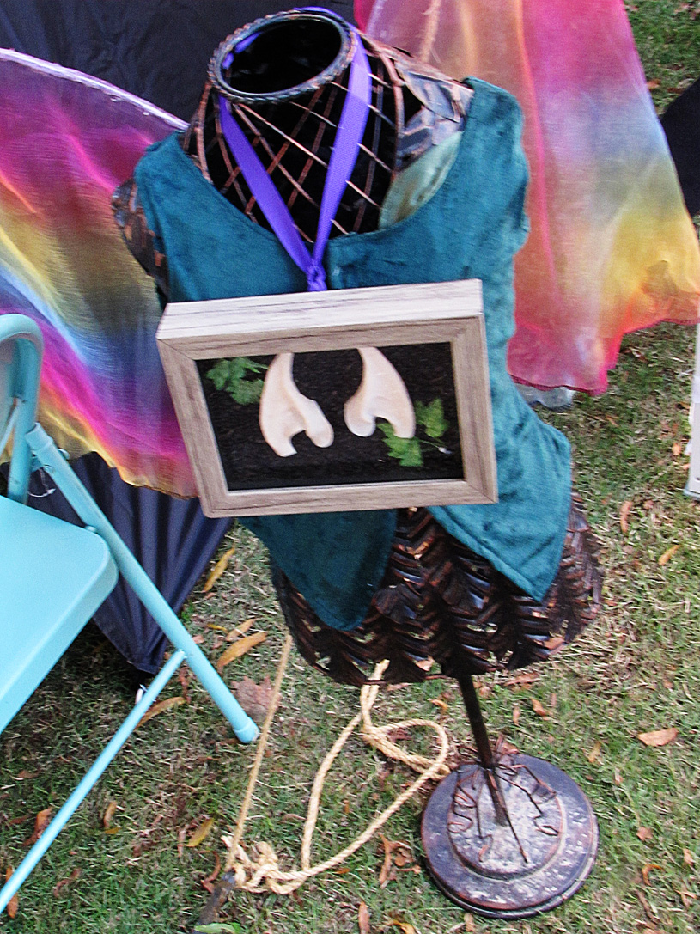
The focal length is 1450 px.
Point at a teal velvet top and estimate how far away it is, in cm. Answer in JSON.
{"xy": [392, 259], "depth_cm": 119.5}
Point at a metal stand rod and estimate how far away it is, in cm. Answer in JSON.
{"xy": [483, 747], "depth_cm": 174.6}
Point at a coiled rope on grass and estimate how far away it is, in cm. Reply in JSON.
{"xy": [264, 854], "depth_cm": 195.3}
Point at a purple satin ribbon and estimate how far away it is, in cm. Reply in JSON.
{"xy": [332, 175], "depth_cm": 118.0}
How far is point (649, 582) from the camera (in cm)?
219.8
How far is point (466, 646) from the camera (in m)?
1.456
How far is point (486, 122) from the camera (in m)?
1.215
